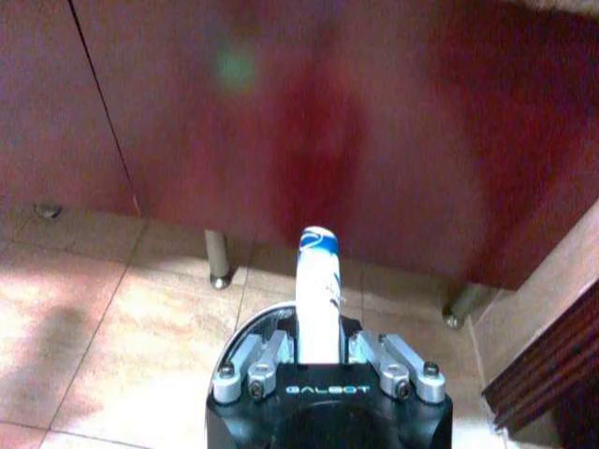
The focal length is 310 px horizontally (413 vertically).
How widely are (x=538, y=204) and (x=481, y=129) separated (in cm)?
15.6

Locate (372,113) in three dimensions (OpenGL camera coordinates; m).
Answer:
(0.093, 0.115, -0.403)

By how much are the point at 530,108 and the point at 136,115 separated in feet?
1.734

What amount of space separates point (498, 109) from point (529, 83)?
3.6cm

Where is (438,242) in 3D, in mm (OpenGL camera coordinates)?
(237, -17, -529)

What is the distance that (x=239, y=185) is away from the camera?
0.502m

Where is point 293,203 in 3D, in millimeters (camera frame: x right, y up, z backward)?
(-15, 33, -512)

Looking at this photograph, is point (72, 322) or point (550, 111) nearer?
point (550, 111)

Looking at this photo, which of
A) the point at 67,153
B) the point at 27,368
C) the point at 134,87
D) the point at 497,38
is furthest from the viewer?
the point at 27,368

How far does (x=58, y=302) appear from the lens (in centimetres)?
70.2

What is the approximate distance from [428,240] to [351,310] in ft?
0.880

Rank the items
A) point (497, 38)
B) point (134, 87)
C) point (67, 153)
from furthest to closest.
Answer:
point (67, 153)
point (134, 87)
point (497, 38)

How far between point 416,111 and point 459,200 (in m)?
0.146

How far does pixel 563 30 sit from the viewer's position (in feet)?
1.064

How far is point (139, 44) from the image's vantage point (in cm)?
37.8

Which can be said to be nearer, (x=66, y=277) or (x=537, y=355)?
(x=537, y=355)

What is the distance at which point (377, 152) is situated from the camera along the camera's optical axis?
43.7 cm

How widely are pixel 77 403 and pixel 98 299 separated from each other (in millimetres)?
178

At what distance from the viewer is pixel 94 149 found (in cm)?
48.5

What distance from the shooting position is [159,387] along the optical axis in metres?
0.630

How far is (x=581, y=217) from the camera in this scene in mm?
468

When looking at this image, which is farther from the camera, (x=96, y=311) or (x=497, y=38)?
(x=96, y=311)

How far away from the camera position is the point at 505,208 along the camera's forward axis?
18.55 inches
